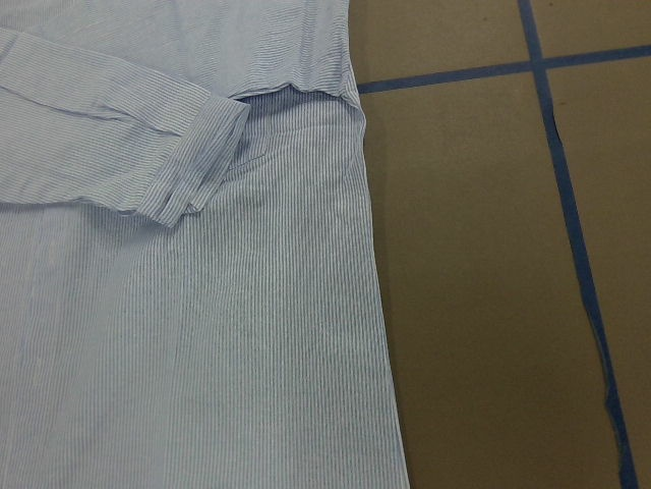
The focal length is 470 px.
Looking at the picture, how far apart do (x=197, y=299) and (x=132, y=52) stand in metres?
0.25

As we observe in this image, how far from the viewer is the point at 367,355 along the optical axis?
1.056 ft

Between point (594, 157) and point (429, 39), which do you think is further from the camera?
point (429, 39)

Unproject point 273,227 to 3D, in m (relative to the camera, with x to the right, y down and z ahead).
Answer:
(-0.041, -0.012, 0.362)

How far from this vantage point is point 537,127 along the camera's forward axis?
1.174 ft

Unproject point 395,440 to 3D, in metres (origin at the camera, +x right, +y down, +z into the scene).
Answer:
(0.044, 0.128, 0.306)

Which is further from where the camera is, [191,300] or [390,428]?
[191,300]

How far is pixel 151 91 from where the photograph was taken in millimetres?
414

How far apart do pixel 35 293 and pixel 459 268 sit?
329 millimetres

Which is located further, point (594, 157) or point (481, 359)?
point (594, 157)

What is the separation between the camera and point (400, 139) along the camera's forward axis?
372 mm

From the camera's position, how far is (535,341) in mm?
313

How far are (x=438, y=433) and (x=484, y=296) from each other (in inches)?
3.78

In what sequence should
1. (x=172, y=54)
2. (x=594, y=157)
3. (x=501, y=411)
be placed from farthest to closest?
(x=172, y=54) > (x=594, y=157) > (x=501, y=411)

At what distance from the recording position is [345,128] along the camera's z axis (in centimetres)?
38.0

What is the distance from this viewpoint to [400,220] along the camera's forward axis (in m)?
0.35

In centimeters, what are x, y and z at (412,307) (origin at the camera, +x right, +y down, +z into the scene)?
(6.0, 4.5, 33.2)

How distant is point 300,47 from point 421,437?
12.62 inches

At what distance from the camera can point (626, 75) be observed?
360 mm

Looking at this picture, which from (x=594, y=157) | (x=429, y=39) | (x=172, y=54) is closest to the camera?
(x=594, y=157)

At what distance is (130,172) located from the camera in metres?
0.39

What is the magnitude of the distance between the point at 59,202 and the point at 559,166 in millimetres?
398

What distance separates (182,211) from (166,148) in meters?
0.06
